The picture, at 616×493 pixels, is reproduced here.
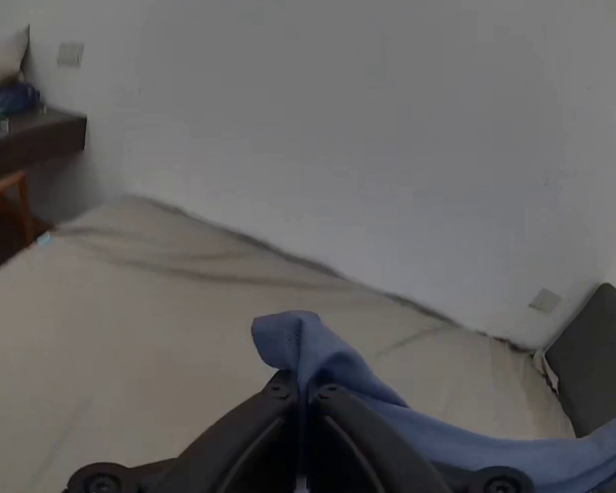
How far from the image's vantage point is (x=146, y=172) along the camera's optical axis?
891 millimetres

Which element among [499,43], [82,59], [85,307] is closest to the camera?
[85,307]

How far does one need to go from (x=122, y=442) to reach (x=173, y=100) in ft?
2.982

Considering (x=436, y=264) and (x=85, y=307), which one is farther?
(x=436, y=264)

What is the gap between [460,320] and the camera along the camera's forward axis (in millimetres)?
1019

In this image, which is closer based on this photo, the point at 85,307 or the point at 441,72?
the point at 85,307

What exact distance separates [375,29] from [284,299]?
796mm

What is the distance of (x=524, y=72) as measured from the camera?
58.9 centimetres

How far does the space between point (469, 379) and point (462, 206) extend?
0.552 metres

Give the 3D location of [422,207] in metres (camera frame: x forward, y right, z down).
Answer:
(0.837, 0.355, -0.122)

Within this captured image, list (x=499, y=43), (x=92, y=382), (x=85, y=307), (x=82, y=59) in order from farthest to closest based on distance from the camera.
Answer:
(x=82, y=59)
(x=499, y=43)
(x=85, y=307)
(x=92, y=382)

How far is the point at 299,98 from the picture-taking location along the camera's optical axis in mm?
735

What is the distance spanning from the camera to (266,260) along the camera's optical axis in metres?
0.896

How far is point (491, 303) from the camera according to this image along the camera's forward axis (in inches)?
38.02

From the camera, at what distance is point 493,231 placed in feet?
2.747

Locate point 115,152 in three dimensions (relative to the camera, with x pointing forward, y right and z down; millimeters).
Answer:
(866, -714, -355)

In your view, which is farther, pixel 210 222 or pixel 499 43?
pixel 210 222

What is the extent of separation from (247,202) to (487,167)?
0.774 metres

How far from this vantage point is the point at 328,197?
2.831 ft

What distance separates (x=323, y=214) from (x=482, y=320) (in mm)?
790

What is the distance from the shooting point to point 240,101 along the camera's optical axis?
754 mm

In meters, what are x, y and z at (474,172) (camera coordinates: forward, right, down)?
(0.762, 0.510, -0.227)

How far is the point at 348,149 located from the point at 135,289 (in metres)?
0.679
